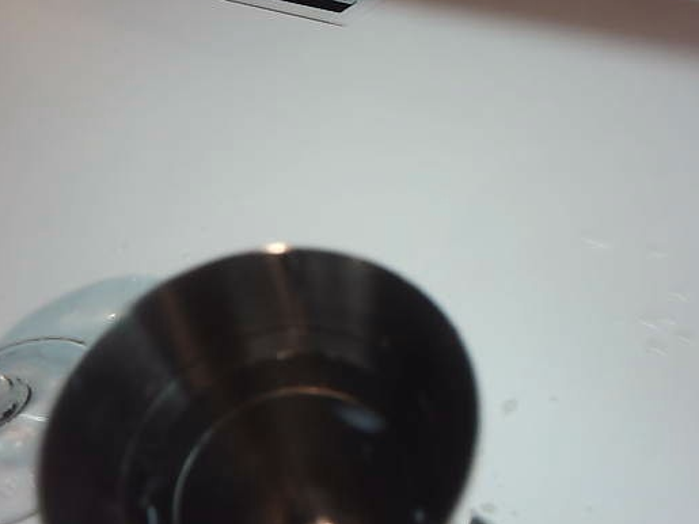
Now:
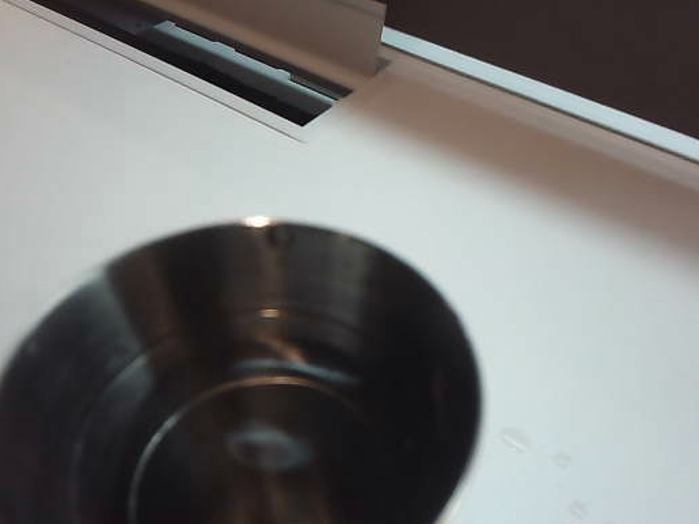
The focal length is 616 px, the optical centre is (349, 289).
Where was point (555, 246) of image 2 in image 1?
[620, 72]
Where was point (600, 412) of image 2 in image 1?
[687, 201]
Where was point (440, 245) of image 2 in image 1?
[492, 85]
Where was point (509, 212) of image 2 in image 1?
[565, 51]
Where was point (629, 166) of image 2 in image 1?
[693, 1]
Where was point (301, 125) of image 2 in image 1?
[341, 11]
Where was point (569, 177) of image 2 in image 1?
[628, 16]
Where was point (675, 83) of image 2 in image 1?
out of view
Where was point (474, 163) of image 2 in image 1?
[523, 18]
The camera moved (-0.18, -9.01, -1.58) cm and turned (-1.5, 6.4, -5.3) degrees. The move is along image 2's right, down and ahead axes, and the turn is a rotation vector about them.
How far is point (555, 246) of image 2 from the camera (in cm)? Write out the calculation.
Same point in image 1: (620, 72)
Lens distortion: small
Without the rotation = (620, 72) rotated by (1.5, -6.4, 5.3) degrees = (562, 86)
Disparity in y = 86 - 246 = -160 px
Pixels from centre = 86 - 289 = -203 px
Depth = (focal length * move down - pixels from centre * move ahead) / disparity = (616 * (-9.01) - (-203) * (-1.58)) / (-160) = (-5550.16 - 320.74) / (-160) = -5870.9 / (-160) = 36.7 cm
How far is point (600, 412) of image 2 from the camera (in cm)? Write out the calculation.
Same point in image 1: (687, 201)
Lens distortion: small
Without the rotation = (687, 201) rotated by (1.5, -6.4, 5.3) degrees = (610, 217)
Disparity in y = 217 - 412 = -195 px
Pixels from centre = 217 - 289 = -72 px
Depth = (focal length * move down - pixels from centre * move ahead) / disparity = (616 * (-9.01) - (-72) * (-1.58)) / (-195) = (-5550.16 - 113.76) / (-195) = -5663.92 / (-195) = 29.0 cm
